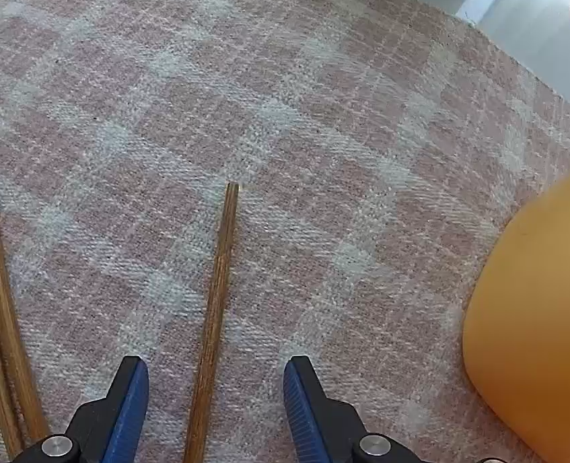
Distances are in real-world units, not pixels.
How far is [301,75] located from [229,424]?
5.24 inches

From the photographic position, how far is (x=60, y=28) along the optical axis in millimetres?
152

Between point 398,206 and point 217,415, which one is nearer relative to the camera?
point 217,415

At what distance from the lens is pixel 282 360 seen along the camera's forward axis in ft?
0.43

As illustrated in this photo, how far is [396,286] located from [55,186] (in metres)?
0.13

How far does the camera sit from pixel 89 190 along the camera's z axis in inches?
5.30

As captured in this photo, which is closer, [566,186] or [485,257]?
[566,186]

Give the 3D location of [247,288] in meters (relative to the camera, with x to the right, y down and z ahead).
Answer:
(-0.012, 0.019, 0.134)

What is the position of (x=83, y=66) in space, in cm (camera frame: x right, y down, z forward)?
(-8.1, -7.1, 14.8)

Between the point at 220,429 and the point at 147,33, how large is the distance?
158 mm

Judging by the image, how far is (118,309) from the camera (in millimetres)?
126

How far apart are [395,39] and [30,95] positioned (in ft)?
0.53

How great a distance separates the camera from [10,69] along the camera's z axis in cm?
14.3

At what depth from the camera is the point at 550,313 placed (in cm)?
9.5

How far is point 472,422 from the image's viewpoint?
134mm

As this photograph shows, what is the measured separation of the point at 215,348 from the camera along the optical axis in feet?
0.41

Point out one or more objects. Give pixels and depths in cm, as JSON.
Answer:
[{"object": "single chopstick", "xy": [208, 352], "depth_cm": 12.2}]
